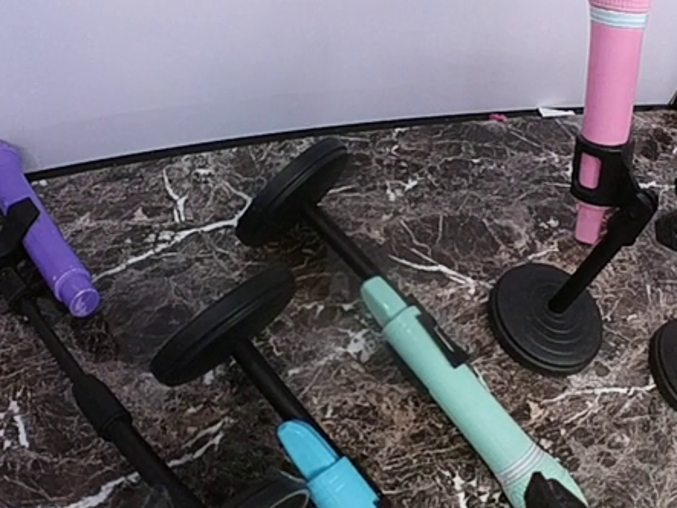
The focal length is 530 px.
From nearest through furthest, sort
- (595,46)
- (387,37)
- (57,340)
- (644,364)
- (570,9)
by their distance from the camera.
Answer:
(595,46), (57,340), (644,364), (387,37), (570,9)

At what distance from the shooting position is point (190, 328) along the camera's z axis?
278 mm

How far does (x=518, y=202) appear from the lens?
535mm

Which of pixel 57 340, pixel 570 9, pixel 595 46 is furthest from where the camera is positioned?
pixel 570 9

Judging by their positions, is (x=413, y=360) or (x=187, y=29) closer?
(x=413, y=360)

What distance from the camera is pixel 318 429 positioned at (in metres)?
0.322

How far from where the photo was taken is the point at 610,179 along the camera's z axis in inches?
12.38

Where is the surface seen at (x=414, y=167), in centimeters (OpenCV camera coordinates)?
(8.0, -9.0, 54.2)

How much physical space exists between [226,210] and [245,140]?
0.101 meters

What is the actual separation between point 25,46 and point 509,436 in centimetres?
49.7

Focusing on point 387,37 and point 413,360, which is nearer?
point 413,360

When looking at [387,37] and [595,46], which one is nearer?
[595,46]

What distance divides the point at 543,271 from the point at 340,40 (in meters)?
0.301

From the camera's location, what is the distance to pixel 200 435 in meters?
0.340

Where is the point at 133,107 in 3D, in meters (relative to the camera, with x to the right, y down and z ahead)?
(-0.202, -0.143, 0.478)

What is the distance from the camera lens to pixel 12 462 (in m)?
0.298

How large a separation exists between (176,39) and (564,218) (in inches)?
17.09

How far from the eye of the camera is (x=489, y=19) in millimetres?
537

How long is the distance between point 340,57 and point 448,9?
0.426ft

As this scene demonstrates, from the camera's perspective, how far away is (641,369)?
0.424 meters

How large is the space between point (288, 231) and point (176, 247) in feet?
0.325

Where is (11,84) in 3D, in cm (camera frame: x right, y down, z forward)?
(-30.2, -15.4, 40.2)

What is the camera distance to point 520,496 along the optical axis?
31.3 centimetres
